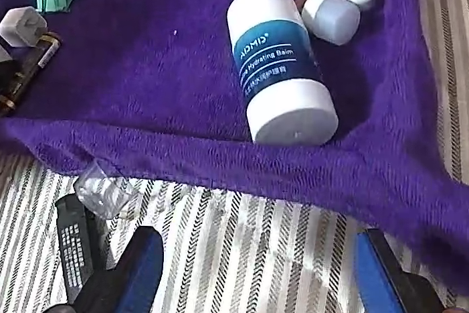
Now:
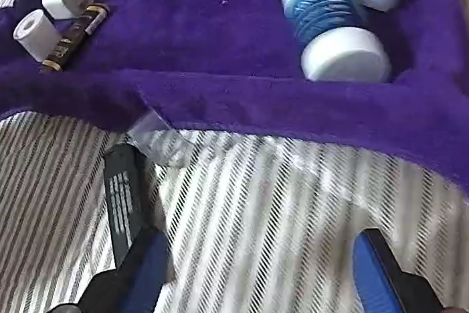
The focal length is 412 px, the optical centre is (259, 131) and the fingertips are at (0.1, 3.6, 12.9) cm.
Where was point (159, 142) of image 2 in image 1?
[109, 192]
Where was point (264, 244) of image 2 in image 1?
[211, 305]
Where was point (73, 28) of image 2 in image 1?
[26, 60]
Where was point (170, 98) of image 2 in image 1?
[116, 153]
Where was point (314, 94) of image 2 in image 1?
[258, 159]
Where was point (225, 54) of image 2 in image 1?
[173, 99]
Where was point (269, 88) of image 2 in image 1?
[213, 149]
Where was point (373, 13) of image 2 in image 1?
[327, 50]
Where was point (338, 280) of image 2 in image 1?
out of view
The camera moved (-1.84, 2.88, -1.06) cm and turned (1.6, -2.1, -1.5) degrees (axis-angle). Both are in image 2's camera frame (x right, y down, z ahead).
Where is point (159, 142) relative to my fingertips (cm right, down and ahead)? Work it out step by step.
In image 1: (109, 192)
Lens distortion: small
Corrected for the turn = (109, 192) rotated by (-1.6, 2.1, 1.5) degrees = (124, 199)
Shift in y = 199 - 142 = 57 px
Pixels from centre = 199 - 131 = 68 px
Depth = (focal length * move down - pixels from centre * move ahead) / shift = (412 * 2.88 - 68 * (-1.06)) / 57 = (1186.56 - (-72.08)) / 57 = 1258.64 / 57 = 22.1 cm
Right of the camera = (x - centre x) * depth / focal length = (159 - 259) * 22.1 / 412 = -5.4 cm
Down from the camera = (y - centre y) * depth / focal length = (142 - 131) * 22.1 / 412 = 0.6 cm
From the fingertips = (right, down, depth) - fingertips = (-5.4, 0.6, 22.1) - (0.1, 3.6, 12.9) = (-5.5, -3.0, 9.2) cm
Is that point where the fingertips would close? no
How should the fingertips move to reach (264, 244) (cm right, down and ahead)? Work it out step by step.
In image 1: (211, 305)
Lens distortion: too large to triangulate
Depth by eye ≈ 17.2 cm
Right of the camera ≈ 0.2 cm
Down from the camera ≈ 4.9 cm
From the fingertips = (right, down, depth) - fingertips = (0.2, 4.9, 17.2) - (0.1, 3.6, 12.9) = (0.1, 1.3, 4.3) cm
Is that point where the fingertips would close? no
